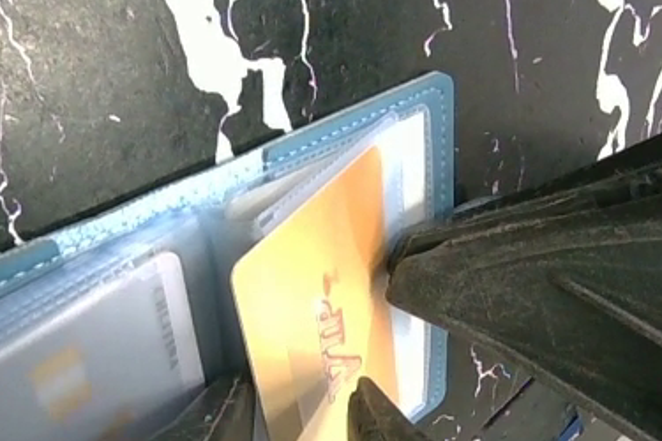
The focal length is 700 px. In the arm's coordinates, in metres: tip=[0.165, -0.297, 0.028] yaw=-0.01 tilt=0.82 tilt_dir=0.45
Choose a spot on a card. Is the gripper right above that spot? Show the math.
Card: at (308, 288)
Going straight down, the gripper lands at: (296, 389)
Error right in the image ≈ 0.005 m
Error up in the image ≈ 0.022 m
Image right, in the arm's axes = (cos(yaw), sin(yaw)) = (cos(-0.01), sin(-0.01)) = (1.000, -0.010)
Image up, in the arm's axes = (-sin(yaw), cos(yaw)) = (0.010, 1.000)
Move = error right × image right + error up × image up = 0.005 × (1.000, -0.010) + 0.022 × (0.010, 1.000) = (0.005, 0.022) m
Target = tip + move = (0.165, -0.297) + (0.005, 0.022) = (0.170, -0.275) m
Length of the move = √(0.005² + 0.022²) = 0.023 m
Lined up (within 0.02 m)? 0.023 ≥ 0.02, so no
